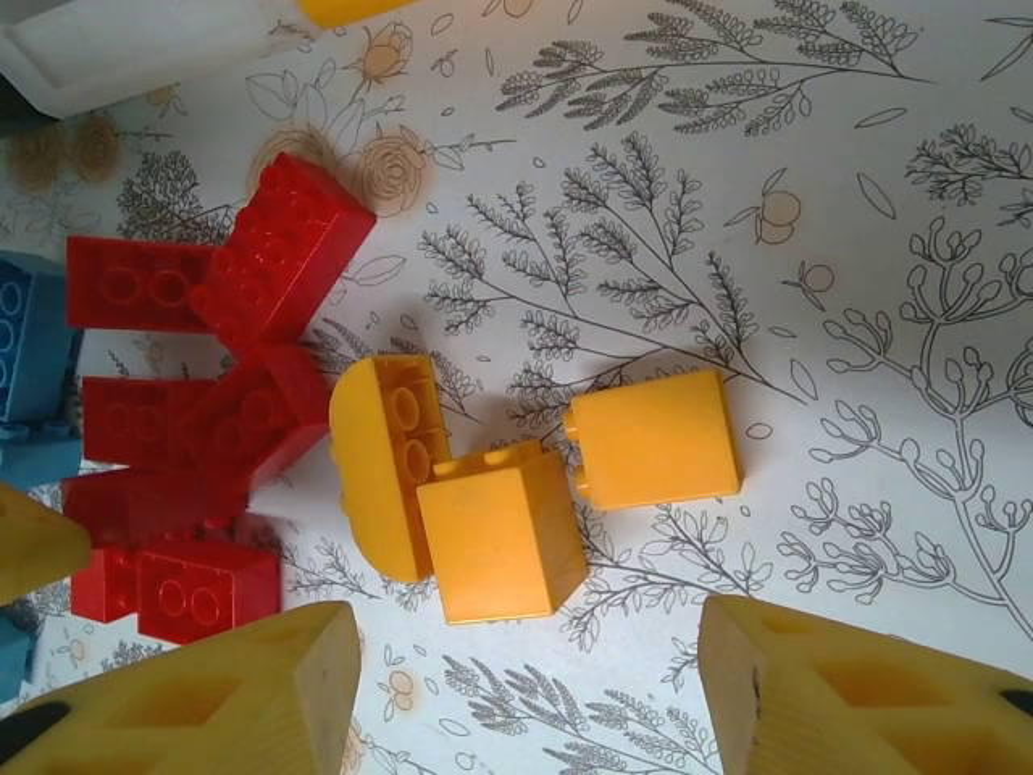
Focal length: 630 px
Always grabbing the leftmost remaining item in view, which of the small red lego at 199,588 or the square orange block at 501,520 gets picked second? Answer: The square orange block.
In a mirror-image copy of this photo, is the square orange block at 501,520 to the left or right of the small red lego at 199,588? Answer: Left.
